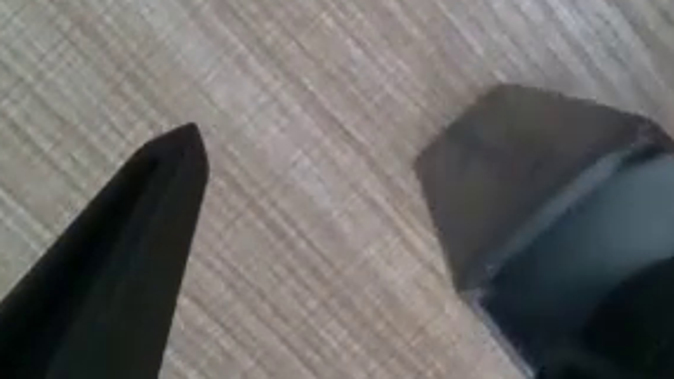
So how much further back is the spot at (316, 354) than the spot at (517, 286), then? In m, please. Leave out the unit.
0.108
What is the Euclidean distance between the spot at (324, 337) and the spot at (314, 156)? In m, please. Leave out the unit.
0.048
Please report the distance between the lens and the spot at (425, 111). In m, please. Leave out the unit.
0.196
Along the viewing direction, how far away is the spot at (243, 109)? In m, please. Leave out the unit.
0.198
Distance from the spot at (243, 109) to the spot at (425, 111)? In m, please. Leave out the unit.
0.045
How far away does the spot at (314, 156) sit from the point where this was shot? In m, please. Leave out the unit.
0.199
